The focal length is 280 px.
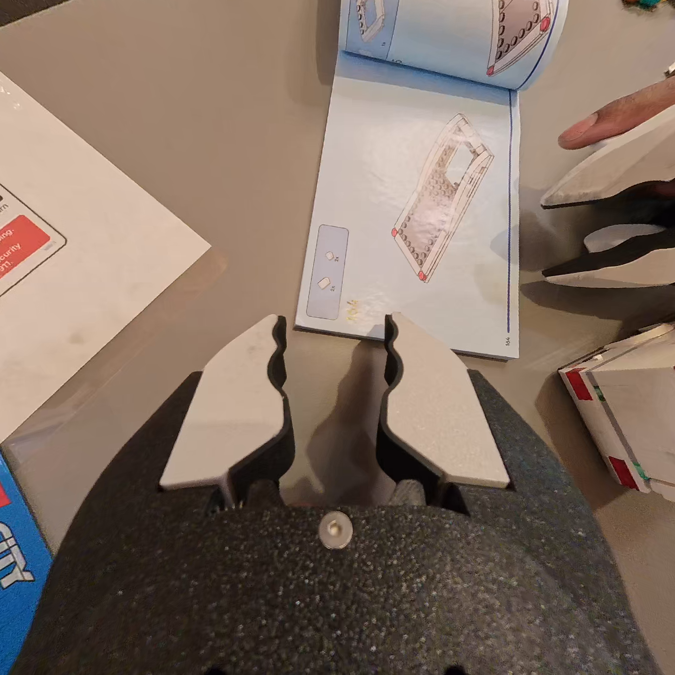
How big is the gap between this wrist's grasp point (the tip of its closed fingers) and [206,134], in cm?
13.5

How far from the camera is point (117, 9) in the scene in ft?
0.564

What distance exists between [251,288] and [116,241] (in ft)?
0.240

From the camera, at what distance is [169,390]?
0.459 ft

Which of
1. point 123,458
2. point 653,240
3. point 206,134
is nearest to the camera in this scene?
point 123,458

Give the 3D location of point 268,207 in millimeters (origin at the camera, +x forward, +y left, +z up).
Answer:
(163, 40, 75)

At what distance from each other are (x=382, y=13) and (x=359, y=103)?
0.039 metres

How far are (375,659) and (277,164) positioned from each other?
200 millimetres

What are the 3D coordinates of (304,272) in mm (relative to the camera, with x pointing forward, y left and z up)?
(156, 18, 35)

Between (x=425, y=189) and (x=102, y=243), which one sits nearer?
(x=102, y=243)

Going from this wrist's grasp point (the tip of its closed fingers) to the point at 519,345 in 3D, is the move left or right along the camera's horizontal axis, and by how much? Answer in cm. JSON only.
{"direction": "right", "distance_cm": 10.9}

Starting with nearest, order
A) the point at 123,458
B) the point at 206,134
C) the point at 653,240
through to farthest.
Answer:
the point at 123,458 → the point at 653,240 → the point at 206,134

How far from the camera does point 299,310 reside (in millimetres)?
152

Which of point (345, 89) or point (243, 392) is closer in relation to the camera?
point (243, 392)

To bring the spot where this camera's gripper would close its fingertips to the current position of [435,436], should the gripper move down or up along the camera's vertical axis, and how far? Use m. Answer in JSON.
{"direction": "down", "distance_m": 0.034}

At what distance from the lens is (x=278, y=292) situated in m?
0.156

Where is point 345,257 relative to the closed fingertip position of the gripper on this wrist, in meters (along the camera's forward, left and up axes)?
(0.016, -0.005, 0.036)

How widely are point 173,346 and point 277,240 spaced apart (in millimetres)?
79

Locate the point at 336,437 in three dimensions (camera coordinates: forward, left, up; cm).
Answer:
(14.6, 0.1, -5.1)

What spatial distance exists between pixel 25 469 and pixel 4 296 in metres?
0.082

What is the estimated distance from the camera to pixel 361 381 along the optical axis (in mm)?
153

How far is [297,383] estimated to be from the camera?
0.149 m

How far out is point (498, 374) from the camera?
16.4cm

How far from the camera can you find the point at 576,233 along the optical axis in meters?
0.188

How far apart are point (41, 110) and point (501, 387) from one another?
29.8cm

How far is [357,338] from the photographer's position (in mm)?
157

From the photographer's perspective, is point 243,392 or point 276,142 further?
point 276,142
